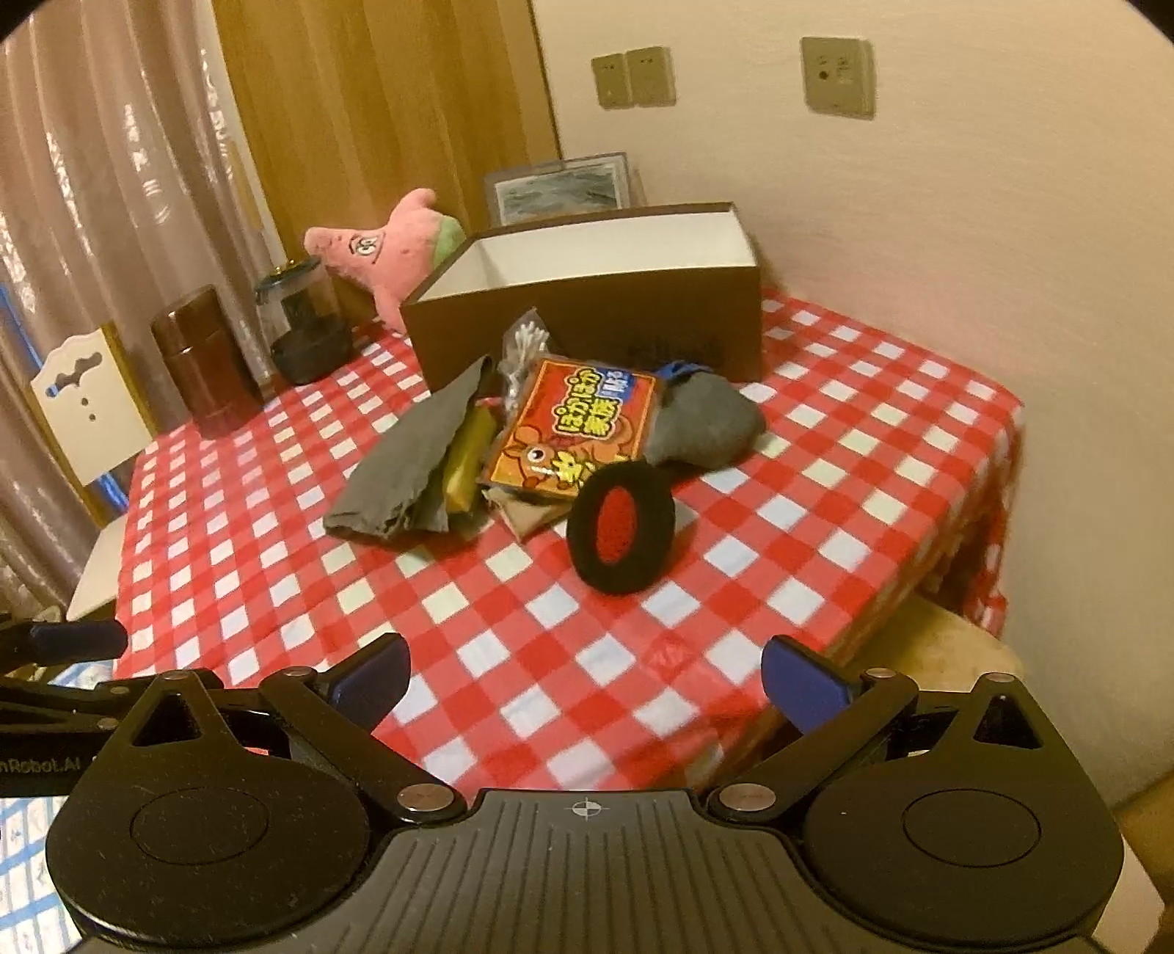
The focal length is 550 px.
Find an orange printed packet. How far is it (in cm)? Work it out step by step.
Pixel: (585, 419)
Opposite edges: (513, 419), (643, 443)
Span in pixels = sqrt((643 - 513)^2 + (443 - 419)^2) = 132 px
Actual span: about 10.2 cm
Distance = focal length * actual span / span in pixels = 550 * 10.2 / 132 = 42.5 cm
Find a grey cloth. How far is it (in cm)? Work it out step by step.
Pixel: (706, 422)
Opposite edges: (658, 410), (752, 442)
Span in pixels = sqrt((752 - 658)^2 + (442 - 410)^2) = 99 px
Actual span: about 7.7 cm
Distance = focal length * actual span / span in pixels = 550 * 7.7 / 99 = 42.8 cm
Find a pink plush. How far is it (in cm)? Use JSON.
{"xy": [389, 260], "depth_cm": 67.1}
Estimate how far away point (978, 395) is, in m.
0.42
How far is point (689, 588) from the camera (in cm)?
33.9
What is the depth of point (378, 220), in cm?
72.2
